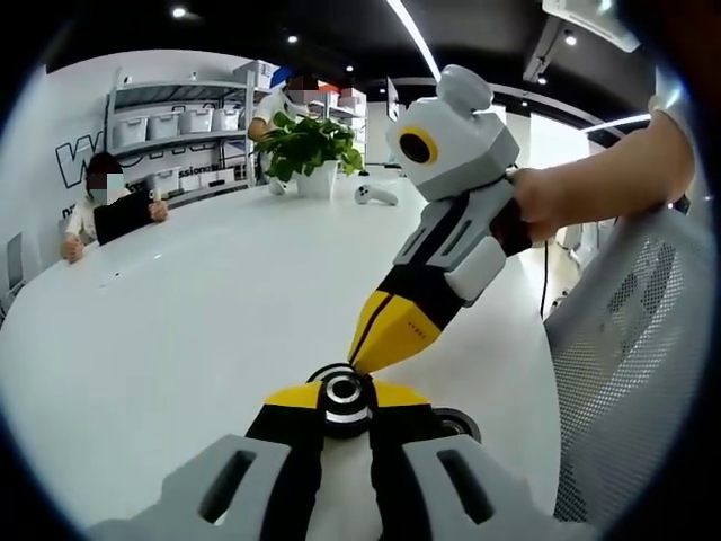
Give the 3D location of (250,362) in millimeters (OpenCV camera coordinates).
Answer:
(-79, 66, 158)

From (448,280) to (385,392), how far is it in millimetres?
61

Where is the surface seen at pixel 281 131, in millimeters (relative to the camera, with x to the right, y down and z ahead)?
(-244, -471, 657)

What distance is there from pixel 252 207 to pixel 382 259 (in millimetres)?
500

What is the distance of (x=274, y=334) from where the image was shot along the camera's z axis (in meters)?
0.188

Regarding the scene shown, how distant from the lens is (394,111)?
170.9 centimetres

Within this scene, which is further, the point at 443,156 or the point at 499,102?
the point at 499,102

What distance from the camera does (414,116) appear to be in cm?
11.5

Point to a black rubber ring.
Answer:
(328, 373)

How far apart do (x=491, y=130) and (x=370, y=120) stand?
5746mm

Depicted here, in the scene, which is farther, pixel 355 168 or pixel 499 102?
pixel 499 102

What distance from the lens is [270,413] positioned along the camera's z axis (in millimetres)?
73

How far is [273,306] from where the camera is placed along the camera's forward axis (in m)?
0.225

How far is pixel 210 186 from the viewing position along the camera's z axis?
197.5cm

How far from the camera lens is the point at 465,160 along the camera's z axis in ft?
0.367

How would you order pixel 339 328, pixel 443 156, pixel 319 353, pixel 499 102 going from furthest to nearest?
pixel 499 102 → pixel 339 328 → pixel 319 353 → pixel 443 156

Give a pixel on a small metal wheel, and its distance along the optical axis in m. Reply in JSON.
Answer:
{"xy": [346, 407], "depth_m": 0.115}

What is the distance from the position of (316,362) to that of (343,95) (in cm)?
527.9

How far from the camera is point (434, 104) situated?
0.348 ft
